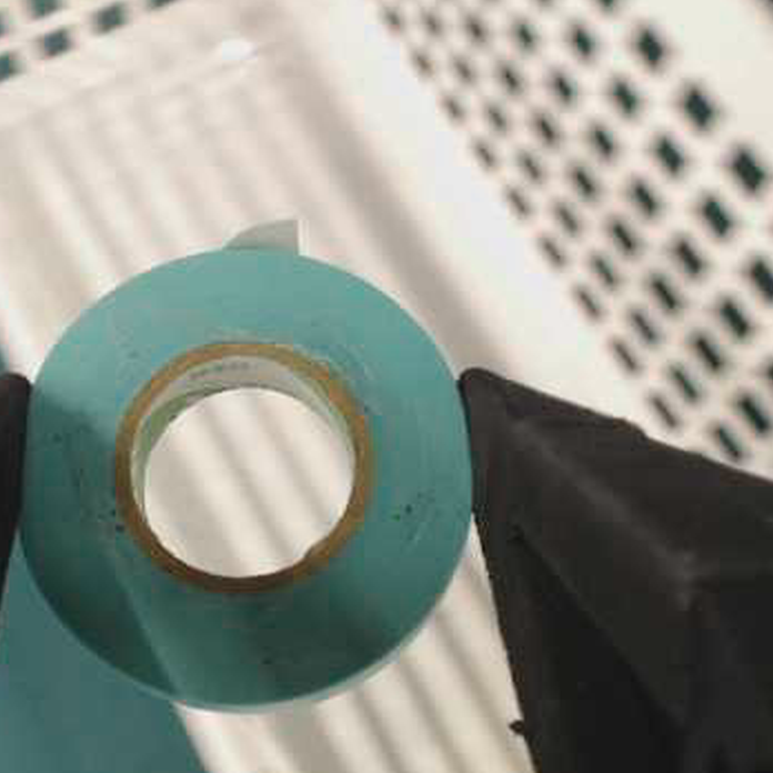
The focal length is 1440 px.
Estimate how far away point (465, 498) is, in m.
0.146
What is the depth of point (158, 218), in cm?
37.6
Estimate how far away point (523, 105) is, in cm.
32.7
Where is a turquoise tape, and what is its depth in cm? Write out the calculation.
Location: (307, 332)
Endpoints: (25, 478), (469, 478)
Size in the image = 469 − 25 = 444 px
Actual size ≈ 4.5 cm
Distance = focal length × actual size / size in the image = 1440 × 4.5 / 444 = 14.6 cm
